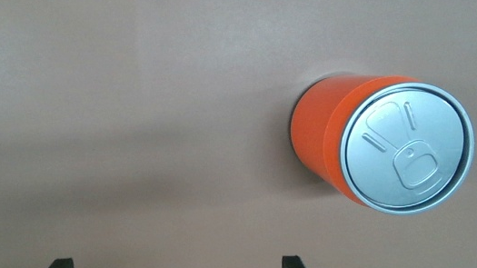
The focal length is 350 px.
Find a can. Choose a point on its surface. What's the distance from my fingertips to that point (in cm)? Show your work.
Where the fingertips would meet: pixel (179, 262), depth ≈ 16.4 cm
Can: pixel (388, 139), depth ≈ 42.2 cm
Ahead = object depth − fingertip depth = 42.2 − 16.4 = 25.8 cm
Right of the fingertips ≈ 23.6 cm
Down from the fingertips ≈ -5.3 cm
Total distance = √(ahead² + right² + down²) = √(25.8² + 23.6² + (-5.3)²) = 35.4 cm
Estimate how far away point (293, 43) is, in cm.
60.0
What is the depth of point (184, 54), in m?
0.603
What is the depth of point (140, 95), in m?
0.615
